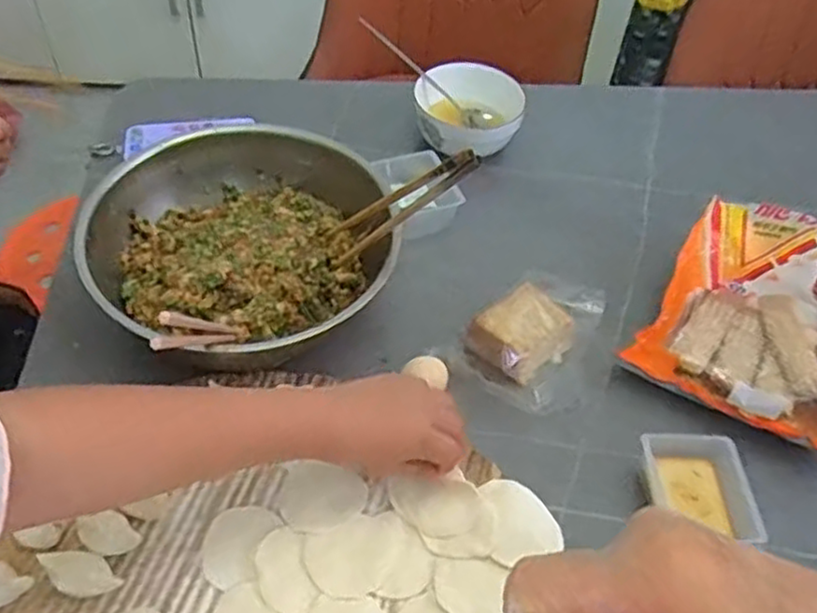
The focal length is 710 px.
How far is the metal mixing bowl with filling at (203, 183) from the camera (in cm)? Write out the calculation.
Endpoints: (72, 245), (401, 245)
Actual size ~ 29.7 cm
Size in pixels = 401 - 72 = 329 px
Distance = focal length * actual size / size in pixels = 710 * 29.7 / 329 = 64.1 cm
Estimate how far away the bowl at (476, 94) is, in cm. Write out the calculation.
Endpoints: (414, 106), (525, 106)
Actual size ~ 12.7 cm
Size in pixels = 525 - 414 = 111 px
Distance = focal length * actual size / size in pixels = 710 * 12.7 / 111 = 81.2 cm
